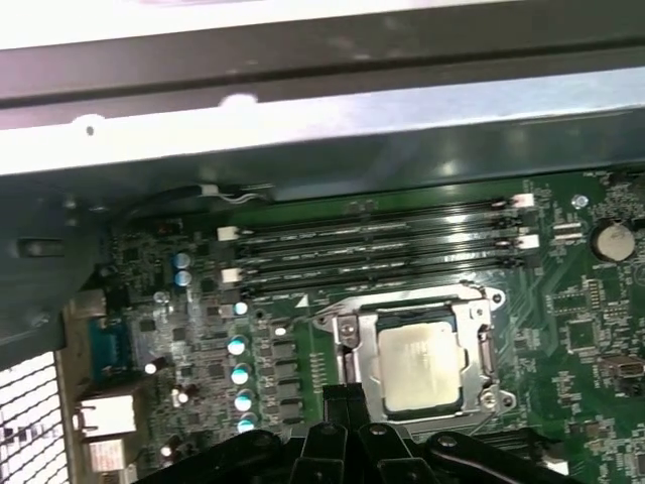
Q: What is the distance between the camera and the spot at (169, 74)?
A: About 0.060 m
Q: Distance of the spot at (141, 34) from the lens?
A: About 0.060 m
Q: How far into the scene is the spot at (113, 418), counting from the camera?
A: About 0.178 m
